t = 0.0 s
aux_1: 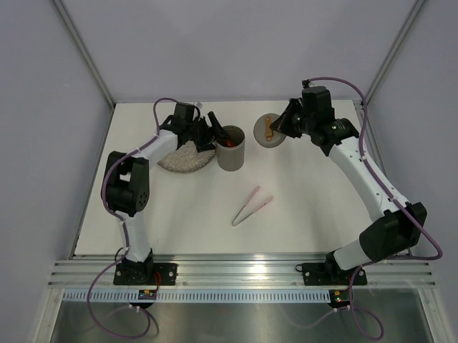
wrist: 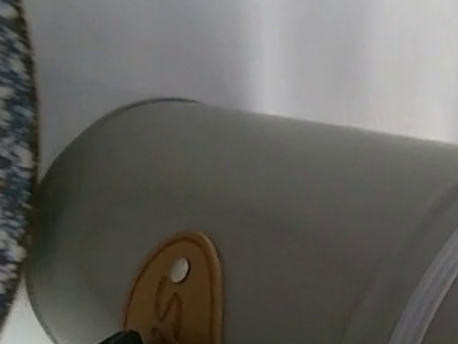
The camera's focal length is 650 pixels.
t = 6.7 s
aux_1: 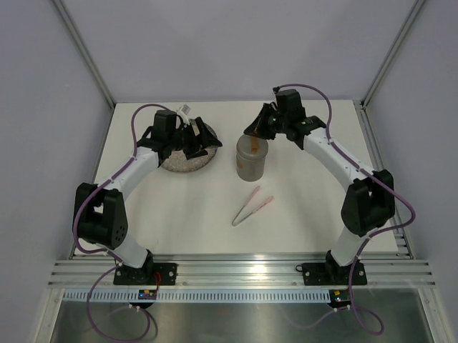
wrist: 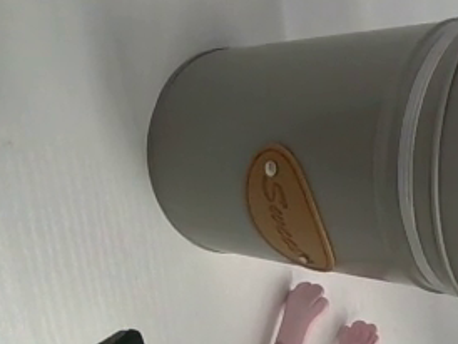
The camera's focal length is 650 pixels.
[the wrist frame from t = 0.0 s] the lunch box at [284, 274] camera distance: 13 centimetres
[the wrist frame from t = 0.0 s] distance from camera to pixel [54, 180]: 21 centimetres
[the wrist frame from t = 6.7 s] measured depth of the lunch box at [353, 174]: 22 centimetres
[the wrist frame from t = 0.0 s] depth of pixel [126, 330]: 16 centimetres
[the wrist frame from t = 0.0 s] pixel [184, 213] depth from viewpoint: 16 centimetres
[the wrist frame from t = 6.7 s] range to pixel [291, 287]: 38 centimetres
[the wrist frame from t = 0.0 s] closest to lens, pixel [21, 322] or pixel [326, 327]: Pixel [326, 327]
